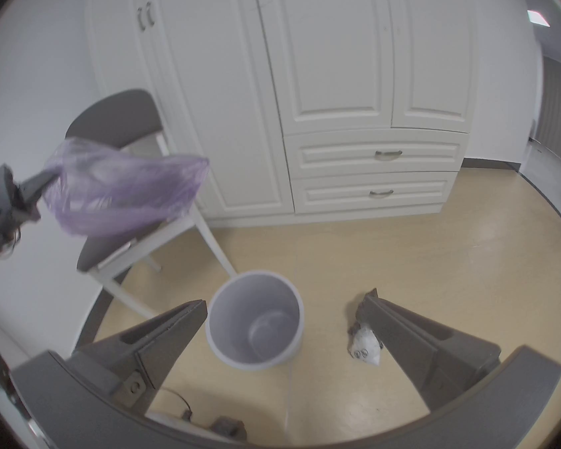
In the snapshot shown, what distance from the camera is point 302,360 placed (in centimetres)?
44.4

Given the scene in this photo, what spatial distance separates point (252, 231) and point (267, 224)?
0.091 metres

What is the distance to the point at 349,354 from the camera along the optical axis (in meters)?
0.428

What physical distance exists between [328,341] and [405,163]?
70.9cm

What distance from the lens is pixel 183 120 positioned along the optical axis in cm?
54.6

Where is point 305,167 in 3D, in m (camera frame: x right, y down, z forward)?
(0.100, -0.221, 0.649)

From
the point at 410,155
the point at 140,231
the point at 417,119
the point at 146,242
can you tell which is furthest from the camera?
the point at 410,155

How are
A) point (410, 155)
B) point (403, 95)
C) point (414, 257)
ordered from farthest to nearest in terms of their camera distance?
point (414, 257) → point (410, 155) → point (403, 95)

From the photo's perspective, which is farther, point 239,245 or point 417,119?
point 239,245

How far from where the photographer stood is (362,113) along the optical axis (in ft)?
1.583

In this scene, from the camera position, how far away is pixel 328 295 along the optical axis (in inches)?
22.99

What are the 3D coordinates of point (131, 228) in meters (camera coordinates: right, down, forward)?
(-0.350, 0.014, 0.327)

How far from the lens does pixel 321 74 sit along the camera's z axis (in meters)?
0.416

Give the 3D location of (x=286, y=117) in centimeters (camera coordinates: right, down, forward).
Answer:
(2.0, -36.3, 52.4)

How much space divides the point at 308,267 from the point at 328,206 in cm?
28.9

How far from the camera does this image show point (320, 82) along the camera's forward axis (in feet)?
1.425

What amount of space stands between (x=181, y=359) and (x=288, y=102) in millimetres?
964

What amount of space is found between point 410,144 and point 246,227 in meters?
0.856

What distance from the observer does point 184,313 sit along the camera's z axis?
0.223 feet

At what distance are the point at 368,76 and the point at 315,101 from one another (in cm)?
19.5

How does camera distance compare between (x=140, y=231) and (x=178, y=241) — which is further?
(x=178, y=241)

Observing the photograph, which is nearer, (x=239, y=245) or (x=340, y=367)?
(x=340, y=367)

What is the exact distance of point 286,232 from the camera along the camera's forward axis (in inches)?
33.57
